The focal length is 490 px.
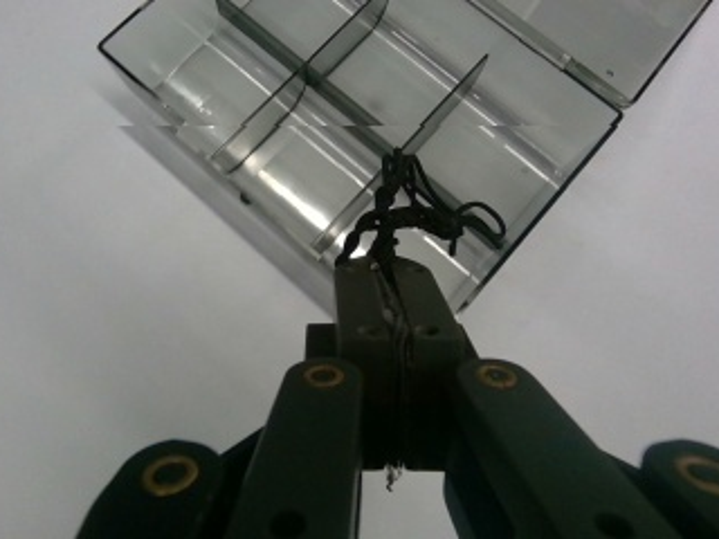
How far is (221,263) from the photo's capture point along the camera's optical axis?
0.225 m

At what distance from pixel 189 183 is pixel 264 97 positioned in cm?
5.6

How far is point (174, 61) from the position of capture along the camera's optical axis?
0.241m

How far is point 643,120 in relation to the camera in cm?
24.8

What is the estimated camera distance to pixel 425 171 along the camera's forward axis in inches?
9.13

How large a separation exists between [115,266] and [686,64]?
30.1 centimetres

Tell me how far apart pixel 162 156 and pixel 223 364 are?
0.347 feet

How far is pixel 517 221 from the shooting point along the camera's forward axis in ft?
0.750

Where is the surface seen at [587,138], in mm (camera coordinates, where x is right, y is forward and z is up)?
(108, 237, 63)

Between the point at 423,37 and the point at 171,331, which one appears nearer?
the point at 171,331

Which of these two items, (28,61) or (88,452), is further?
(28,61)

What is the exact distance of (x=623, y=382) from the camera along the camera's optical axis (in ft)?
0.734

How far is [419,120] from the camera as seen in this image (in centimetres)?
23.9

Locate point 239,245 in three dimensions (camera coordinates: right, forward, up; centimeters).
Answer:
(-5.7, 22.7, 1.1)

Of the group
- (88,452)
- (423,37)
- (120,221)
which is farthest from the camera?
(423,37)

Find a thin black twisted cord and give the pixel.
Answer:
(407, 212)

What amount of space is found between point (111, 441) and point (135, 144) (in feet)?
0.456

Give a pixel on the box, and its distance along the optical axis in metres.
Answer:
(423, 135), 0.229 metres

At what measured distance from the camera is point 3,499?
0.201 m
